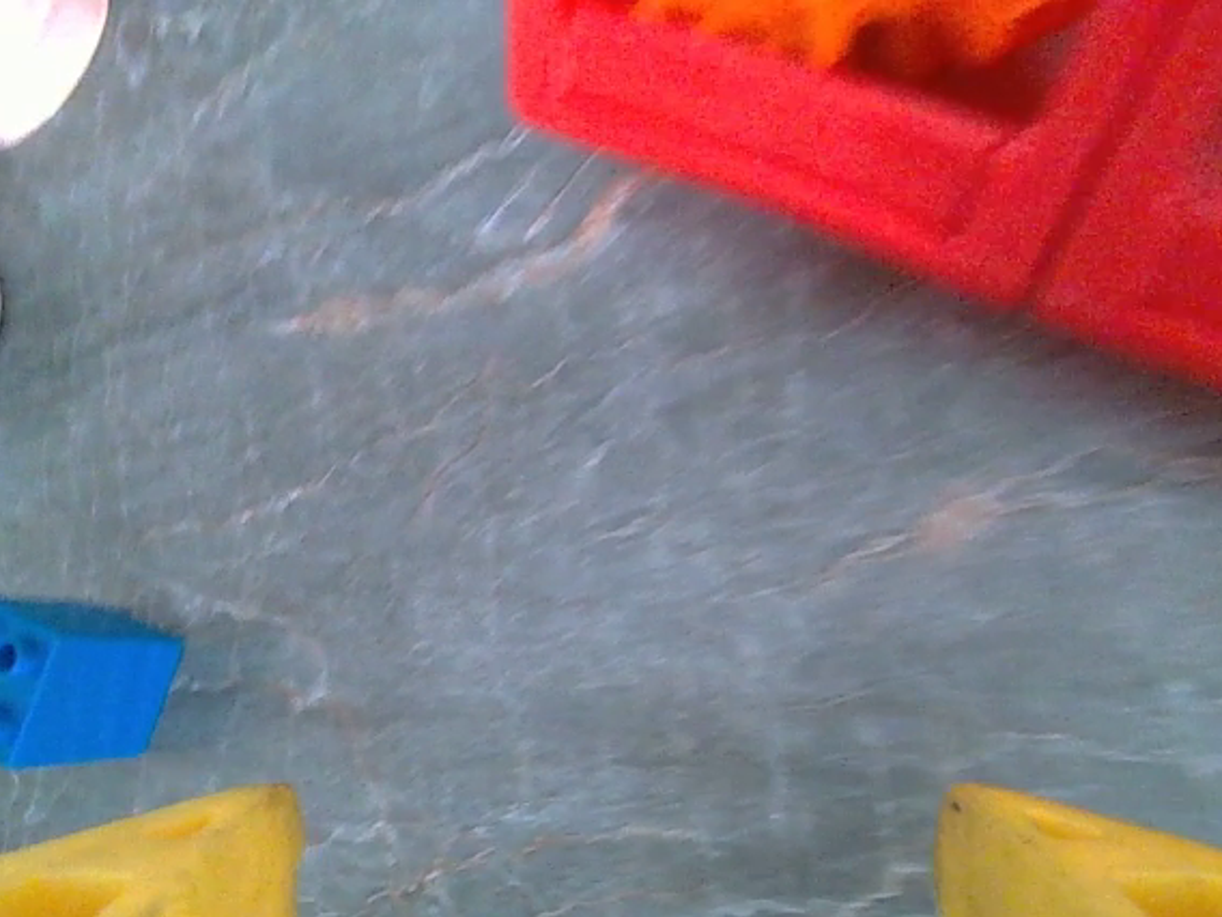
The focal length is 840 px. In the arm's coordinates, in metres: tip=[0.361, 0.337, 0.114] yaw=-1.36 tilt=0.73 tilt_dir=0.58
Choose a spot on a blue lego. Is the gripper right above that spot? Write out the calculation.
Blue lego: at (39, 683)
Spot straight below the gripper: (751, 763)
Offset right in the picture ≈ -0.153 m
Offset up in the picture ≈ 0.016 m
Picture right, in the arm's axes = (cos(yaw), sin(yaw)) = (cos(-1.36), sin(-1.36)) = (0.209, -0.978)
Picture up, in the arm's axes = (-sin(yaw), cos(yaw)) = (0.978, 0.209)
Move = offset right * picture right + offset up * picture up = -0.153 * (0.209, -0.978) + 0.016 * (0.978, 0.209) = (-0.016, 0.153) m
New position = tip + move = (0.361, 0.337) + (-0.016, 0.153) = (0.345, 0.490) m
Length of the move = sqrt((-0.016)^2 + 0.153^2) = 0.154 m
Lined up (within 0.02 m)? 0.154 >= 0.02, so no
